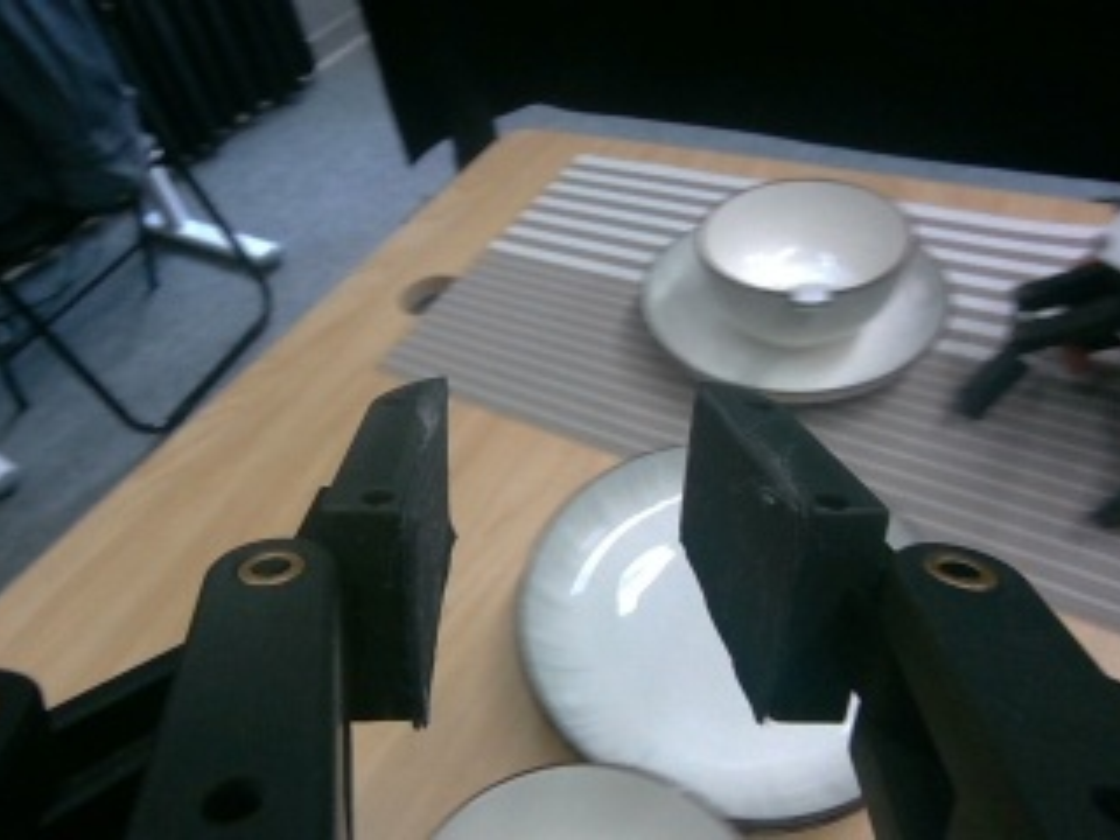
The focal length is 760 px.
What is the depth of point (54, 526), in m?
1.363
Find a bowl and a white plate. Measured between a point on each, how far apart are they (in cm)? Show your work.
Bowl: pixel (803, 239), depth ~ 47.1 cm
White plate: pixel (827, 372), depth ~ 44.4 cm
Gap across the image ~ 8.5 cm
Depth gap = 47.1 - 44.4 = 2.7 cm
Straight-line distance = sqrt(gap across the image**2 + depth gap**2) = sqrt(8.5**2 + 2.7**2) = 8.9 cm
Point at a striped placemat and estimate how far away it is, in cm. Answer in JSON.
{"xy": [533, 337], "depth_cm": 52.8}
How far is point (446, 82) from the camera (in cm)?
151.3
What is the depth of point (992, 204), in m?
0.533
